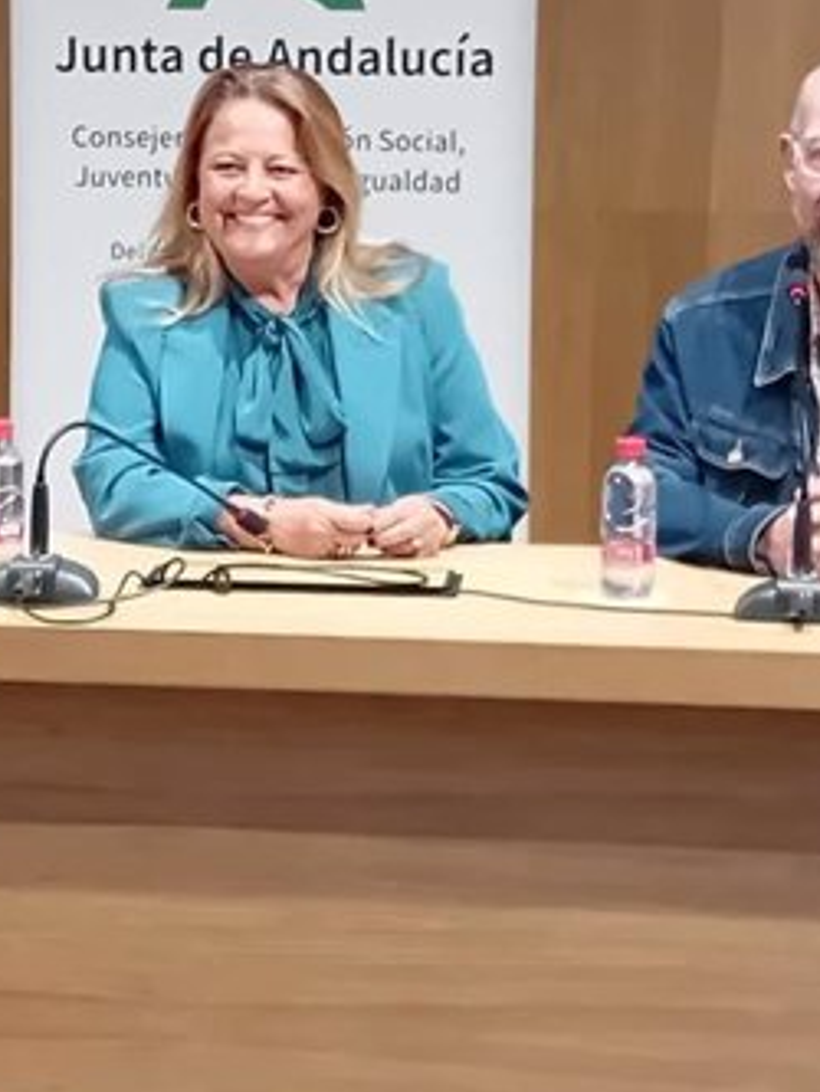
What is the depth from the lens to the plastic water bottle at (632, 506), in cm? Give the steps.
Edge pixels: (629, 432), (628, 601)
Actual size across the view ≈ 18.2 cm
Apparent size = √((629 - 628)² + (601 - 432)²) = 169 px
Focal length ≈ 2400 px
Distance = focal length × actual size / apparent size = 2400 × 18.2 / 169 = 258.5 cm
